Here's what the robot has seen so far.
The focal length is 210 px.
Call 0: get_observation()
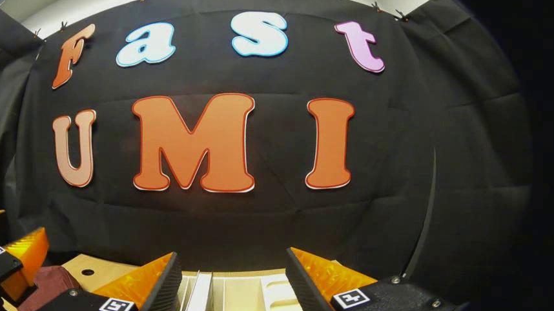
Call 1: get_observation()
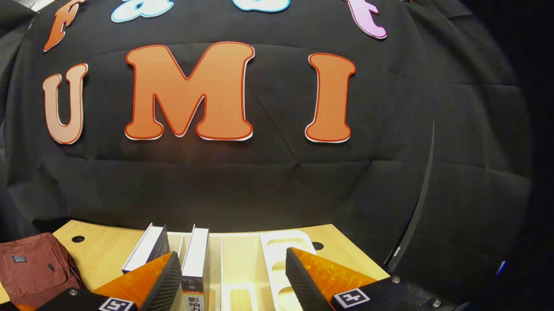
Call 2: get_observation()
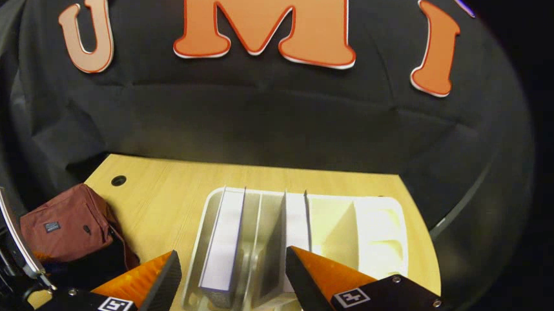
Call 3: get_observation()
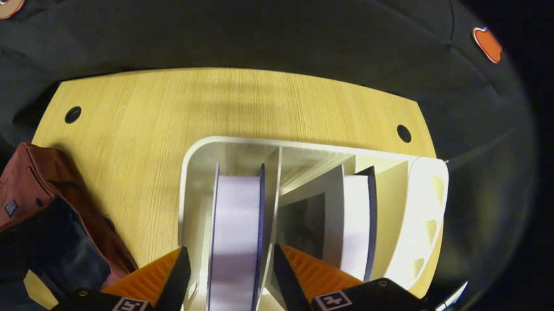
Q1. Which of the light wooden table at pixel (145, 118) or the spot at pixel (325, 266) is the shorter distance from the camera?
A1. spot at pixel (325, 266)

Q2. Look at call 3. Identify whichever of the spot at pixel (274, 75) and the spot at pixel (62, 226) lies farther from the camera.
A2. spot at pixel (274, 75)

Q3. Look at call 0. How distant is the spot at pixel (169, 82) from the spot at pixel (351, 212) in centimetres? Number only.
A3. 77.8

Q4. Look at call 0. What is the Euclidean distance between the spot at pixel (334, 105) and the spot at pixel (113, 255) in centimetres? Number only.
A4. 101.1

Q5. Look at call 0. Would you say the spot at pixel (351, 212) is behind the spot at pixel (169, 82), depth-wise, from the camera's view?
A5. yes

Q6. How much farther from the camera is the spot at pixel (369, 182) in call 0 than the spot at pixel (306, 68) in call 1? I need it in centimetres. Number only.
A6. 12.6

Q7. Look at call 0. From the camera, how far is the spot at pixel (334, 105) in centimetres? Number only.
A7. 63.5

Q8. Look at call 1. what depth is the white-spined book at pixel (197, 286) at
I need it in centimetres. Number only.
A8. 20.6

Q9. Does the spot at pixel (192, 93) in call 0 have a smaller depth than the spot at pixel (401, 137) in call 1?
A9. yes

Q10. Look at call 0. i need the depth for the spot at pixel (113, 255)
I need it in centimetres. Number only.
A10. 53.0

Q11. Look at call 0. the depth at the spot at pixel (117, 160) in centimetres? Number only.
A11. 50.9

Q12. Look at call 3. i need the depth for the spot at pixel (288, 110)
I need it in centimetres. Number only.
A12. 43.2

